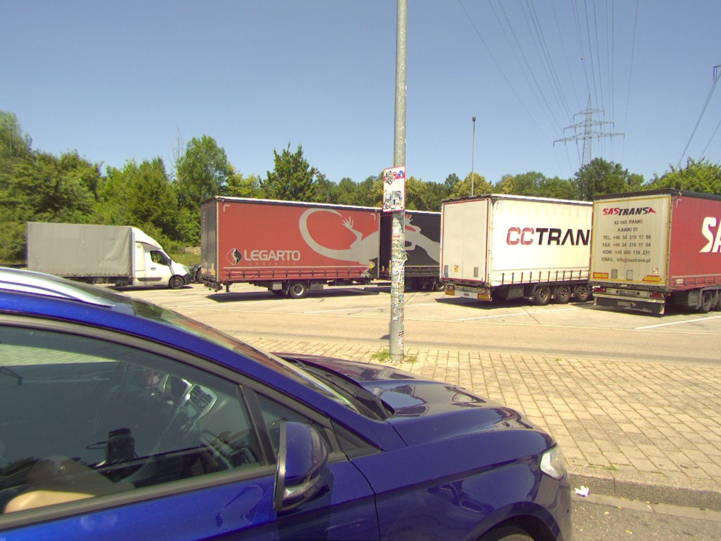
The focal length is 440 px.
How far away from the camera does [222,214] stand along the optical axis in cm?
1711

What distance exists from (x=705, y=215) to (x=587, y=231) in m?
3.92

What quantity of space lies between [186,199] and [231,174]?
5808mm

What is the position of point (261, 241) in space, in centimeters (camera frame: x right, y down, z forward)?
(-410, -113, 1804)

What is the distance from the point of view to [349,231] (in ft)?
66.6

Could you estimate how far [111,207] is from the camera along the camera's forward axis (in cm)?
3765

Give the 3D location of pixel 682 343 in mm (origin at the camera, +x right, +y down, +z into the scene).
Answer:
(6724, 1471, 9603)

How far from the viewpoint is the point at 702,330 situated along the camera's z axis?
38.7 feet

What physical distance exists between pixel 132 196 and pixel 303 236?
2382 centimetres

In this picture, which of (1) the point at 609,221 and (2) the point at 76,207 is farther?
(2) the point at 76,207

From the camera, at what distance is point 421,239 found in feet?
74.9

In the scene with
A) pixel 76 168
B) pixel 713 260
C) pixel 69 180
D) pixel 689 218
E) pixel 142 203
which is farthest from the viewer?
pixel 76 168

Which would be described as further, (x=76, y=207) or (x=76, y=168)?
(x=76, y=168)

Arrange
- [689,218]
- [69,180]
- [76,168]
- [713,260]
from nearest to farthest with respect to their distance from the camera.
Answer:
[689,218], [713,260], [69,180], [76,168]

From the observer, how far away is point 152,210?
35731mm

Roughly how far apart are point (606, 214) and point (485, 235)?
434 cm

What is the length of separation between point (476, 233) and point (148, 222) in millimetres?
25446

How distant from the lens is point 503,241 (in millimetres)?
16479

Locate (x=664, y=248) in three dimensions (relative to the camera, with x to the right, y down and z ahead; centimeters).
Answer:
(968, -67, 1468)

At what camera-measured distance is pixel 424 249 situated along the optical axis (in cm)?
2271

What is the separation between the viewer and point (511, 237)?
16821mm

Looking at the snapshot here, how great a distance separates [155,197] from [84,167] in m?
12.9

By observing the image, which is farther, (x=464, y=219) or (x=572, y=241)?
(x=572, y=241)
